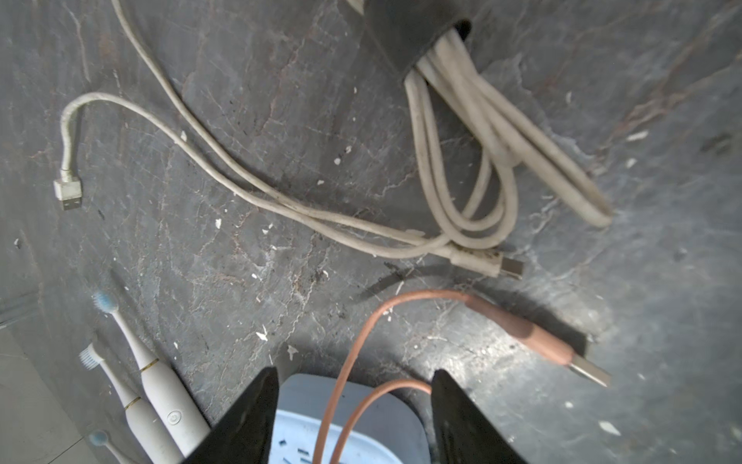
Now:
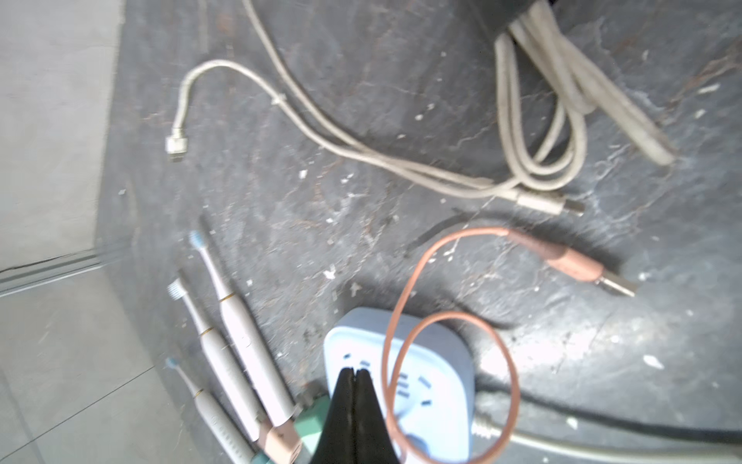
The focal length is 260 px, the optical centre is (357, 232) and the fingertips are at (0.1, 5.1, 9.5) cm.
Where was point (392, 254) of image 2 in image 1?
[327, 314]
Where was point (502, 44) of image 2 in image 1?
[412, 85]
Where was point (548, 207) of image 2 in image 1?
[485, 267]
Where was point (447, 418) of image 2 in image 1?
out of view
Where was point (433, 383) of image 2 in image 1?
out of view
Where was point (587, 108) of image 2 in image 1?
[512, 162]
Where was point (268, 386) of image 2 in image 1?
out of view
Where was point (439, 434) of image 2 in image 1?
out of view
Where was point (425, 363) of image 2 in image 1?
[367, 452]
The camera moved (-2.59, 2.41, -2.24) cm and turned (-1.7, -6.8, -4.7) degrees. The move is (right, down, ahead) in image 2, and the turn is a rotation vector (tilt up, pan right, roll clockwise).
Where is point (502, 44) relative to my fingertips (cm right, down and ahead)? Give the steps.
Match in image 1: (412, 85)
Lens distortion: small
With the camera's turn undone = (412, 85) rotated by (1.7, 6.8, 4.7) degrees = (460, 76)
Parallax in x = 460 - 502 = -42 px
Pixels from centre = 460 - 357 = 103 px
Depth = (focal length * move right - pixels from centre * move ahead) / parallax = (260 * (-2.59) - 103 * (-2.24)) / (-42) = (-673.4 - (-230.72)) / (-42) = -442.68 / (-42) = 10.5 cm
Right of the camera: about 5.9 cm
Down from the camera: about -7.1 cm
Offset = (right, down, depth) - fingertips = (5.9, -7.1, 10.5) - (0.1, 5.1, 9.5) = (5.8, -12.2, 1.0) cm
Would the fingertips close on that exact spot? no
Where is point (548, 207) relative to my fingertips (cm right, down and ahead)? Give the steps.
Match in image 1: (485, 267)
Lens distortion: small
With the camera's turn undone = (485, 267) rotated by (1.7, 6.8, 4.7) degrees = (522, 274)
Parallax in y = 274 - 207 = 67 px
Pixels from centre = 274 - 232 = 42 px
Depth = (focal length * move down - pixels from centre * move ahead) / parallax = (260 * 2.41 - 42 * (-2.24)) / 67 = (626.6 - (-94.08)) / 67 = 720.68 / 67 = 10.8 cm
Right of the camera = (x - centre x) * depth / focal length = (548 - 357) * 10.8 / 260 = 7.9 cm
Down from the camera = (y - centre y) * depth / focal length = (207 - 232) * 10.8 / 260 = -1.0 cm
Offset = (right, down, depth) - fingertips = (7.9, -1.0, 10.8) - (0.1, 5.1, 9.5) = (7.8, -6.1, 1.3) cm
Would the fingertips close on that exact spot? no
